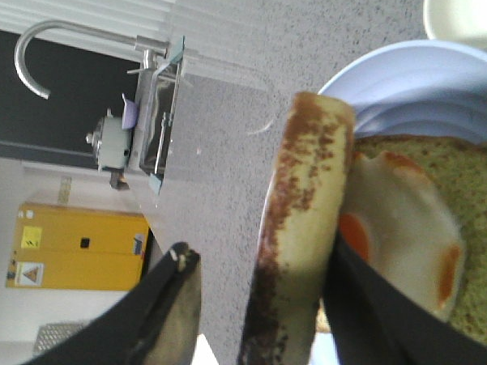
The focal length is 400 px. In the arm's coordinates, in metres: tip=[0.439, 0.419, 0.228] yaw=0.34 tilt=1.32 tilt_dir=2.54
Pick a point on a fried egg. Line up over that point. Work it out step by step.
Fried egg: at (398, 227)
Where the gripper would land: (437, 290)
Gap right in the picture ≈ -0.010 m
Gap up in the picture ≈ 0.026 m
Picture right, in the arm's axes = (cos(yaw), sin(yaw)) = (cos(0.34), sin(0.34)) = (0.943, 0.333)
Picture up, in the arm's axes = (-sin(yaw), cos(yaw)) = (-0.333, 0.943)
Move = gap right · picture right + gap up · picture up = -0.010 · (0.943, 0.333) + 0.026 · (-0.333, 0.943) = (-0.018, 0.021) m
Goal = tip + move = (0.439, 0.419) + (-0.018, 0.021) = (0.421, 0.440) m
Length of the move = √((-0.018)² + 0.021²) = 0.028 m
Lined up already (within 0.02 m)? 0.028 ≥ 0.02, so no
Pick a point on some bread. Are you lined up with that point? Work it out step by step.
Bread: at (305, 218)
Where the gripper would land: (437, 290)
Gap right in the picture ≈ 0.030 m (measured parallel to the ground, though from here the point appears left of the landing spot)
Gap up in the picture ≈ 0.004 m
Picture right, in the arm's axes = (cos(yaw), sin(yaw)) = (cos(0.34), sin(0.34)) = (0.943, 0.333)
Picture up, in the arm's axes = (-sin(yaw), cos(yaw)) = (-0.333, 0.943)
Move = gap right · picture right + gap up · picture up = 0.030 · (0.943, 0.333) + 0.004 · (-0.333, 0.943) = (0.027, 0.014) m
Goal = tip + move = (0.439, 0.419) + (0.027, 0.014) = (0.466, 0.433) m
Length of the move = √(0.027² + 0.014²) = 0.030 m
Lined up (within 0.02 m)? 0.030 ≥ 0.02, so no
